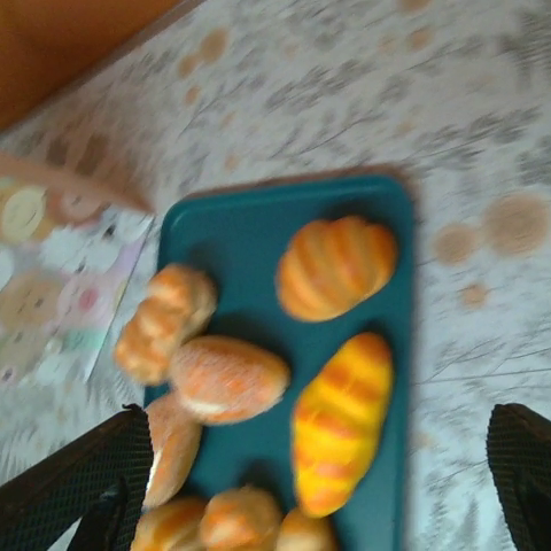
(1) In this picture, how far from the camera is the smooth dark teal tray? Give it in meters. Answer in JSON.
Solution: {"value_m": 0.41}
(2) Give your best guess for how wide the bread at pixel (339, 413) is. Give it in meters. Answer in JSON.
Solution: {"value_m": 0.06}
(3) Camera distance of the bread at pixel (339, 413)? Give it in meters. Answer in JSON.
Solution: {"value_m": 0.29}
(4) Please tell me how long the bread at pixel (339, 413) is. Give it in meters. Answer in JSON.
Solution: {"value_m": 0.13}
